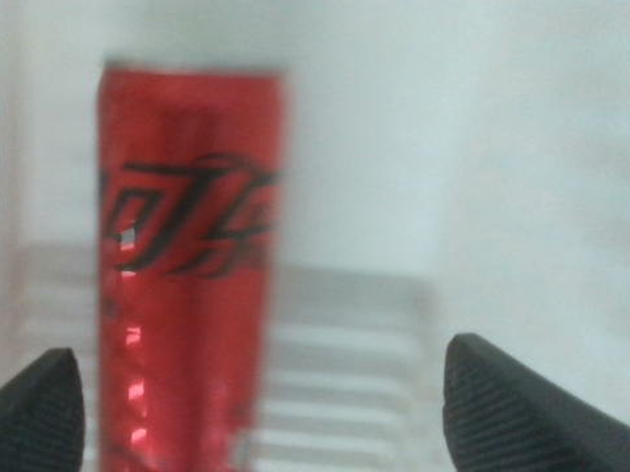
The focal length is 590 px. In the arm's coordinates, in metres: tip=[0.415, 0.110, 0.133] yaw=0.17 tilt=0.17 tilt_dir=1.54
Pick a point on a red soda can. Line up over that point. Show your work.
Red soda can: pixel (190, 262)
Spot straight below the gripper: (250, 260)
Error right in the picture ~ -0.019 m
Error up in the picture ~ 0.011 m
Picture right, in the arm's axes = (cos(yaw), sin(yaw)) = (cos(0.17), sin(0.17)) = (0.986, 0.169)
Picture up, in the arm's axes = (-sin(yaw), cos(yaw)) = (-0.169, 0.986)
Move = error right * picture right + error up * picture up = -0.019 * (0.986, 0.169) + 0.011 * (-0.169, 0.986) = (-0.021, 0.008) m
New position = tip + move = (0.415, 0.110) + (-0.021, 0.008) = (0.394, 0.118) m
Distance to move = sqrt((-0.021)**2 + 0.008**2) = 0.022 m
Already lined up (within 0.02 m)? 0.022 >= 0.02, so no
